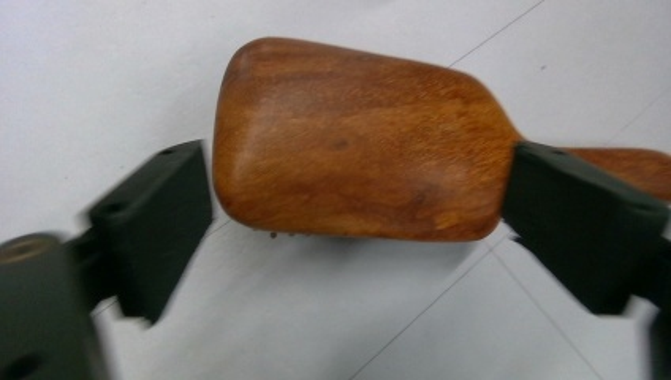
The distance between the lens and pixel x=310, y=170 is 12.9 cm.
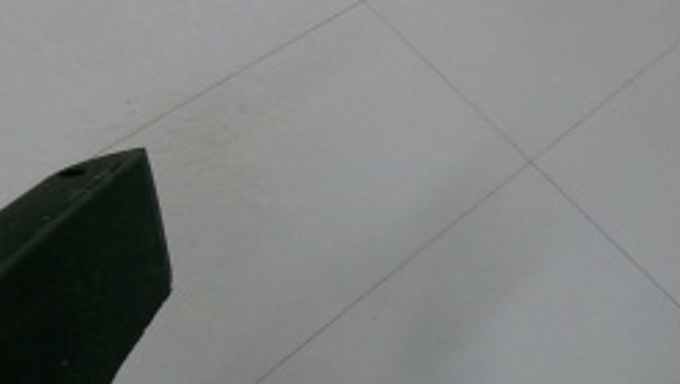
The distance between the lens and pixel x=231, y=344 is 17.9 cm.
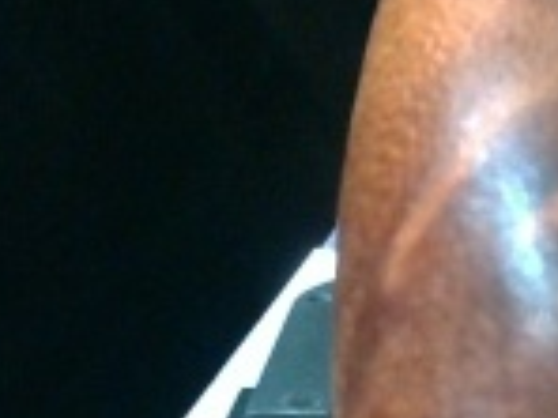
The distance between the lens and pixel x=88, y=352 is 129.4 cm.
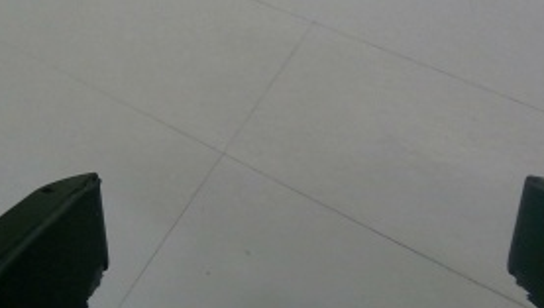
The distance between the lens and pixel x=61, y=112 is 22.1 cm.
